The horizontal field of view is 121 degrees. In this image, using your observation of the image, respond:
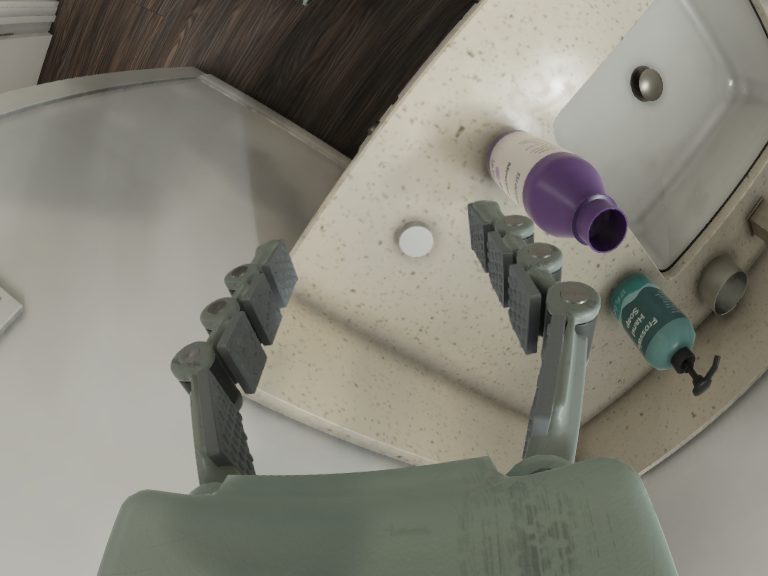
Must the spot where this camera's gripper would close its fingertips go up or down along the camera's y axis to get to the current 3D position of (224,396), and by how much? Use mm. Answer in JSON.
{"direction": "down", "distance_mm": 44}

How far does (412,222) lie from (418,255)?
37 millimetres

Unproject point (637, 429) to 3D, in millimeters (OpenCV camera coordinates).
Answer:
(457, 255, 511)

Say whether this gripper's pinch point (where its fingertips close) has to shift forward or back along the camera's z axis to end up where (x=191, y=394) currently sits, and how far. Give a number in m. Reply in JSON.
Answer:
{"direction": "back", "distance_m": 0.057}

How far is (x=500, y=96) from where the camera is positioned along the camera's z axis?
319 mm

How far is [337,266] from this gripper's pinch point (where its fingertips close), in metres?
0.28

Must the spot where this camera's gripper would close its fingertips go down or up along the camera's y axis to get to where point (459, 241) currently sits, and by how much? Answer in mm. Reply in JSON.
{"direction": "up", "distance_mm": 40}

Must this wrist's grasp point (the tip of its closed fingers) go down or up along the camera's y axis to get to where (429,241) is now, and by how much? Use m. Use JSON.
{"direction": "up", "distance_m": 0.037}

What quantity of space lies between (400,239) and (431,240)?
0.03 metres

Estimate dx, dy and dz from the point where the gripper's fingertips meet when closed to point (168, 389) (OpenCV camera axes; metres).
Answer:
(-0.185, 0.101, 0.121)

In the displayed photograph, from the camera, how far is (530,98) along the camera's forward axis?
31.8 cm

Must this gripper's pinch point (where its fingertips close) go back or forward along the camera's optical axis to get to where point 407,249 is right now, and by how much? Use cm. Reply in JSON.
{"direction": "forward", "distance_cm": 24.7}

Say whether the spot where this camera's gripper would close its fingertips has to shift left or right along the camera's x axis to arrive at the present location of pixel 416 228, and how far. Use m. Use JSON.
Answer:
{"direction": "right", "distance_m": 0.037}

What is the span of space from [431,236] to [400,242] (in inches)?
1.35

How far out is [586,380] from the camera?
54.8 centimetres

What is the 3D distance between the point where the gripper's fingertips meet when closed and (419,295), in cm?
30.4

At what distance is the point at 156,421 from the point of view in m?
0.24

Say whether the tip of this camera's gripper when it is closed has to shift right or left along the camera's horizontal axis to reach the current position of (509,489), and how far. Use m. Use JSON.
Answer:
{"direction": "right", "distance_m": 0.018}

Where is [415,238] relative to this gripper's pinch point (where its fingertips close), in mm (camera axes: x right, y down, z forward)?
(36, -40, 240)

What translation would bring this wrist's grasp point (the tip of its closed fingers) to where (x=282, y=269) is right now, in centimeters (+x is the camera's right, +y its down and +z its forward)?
(-4.1, 0.5, 0.4)
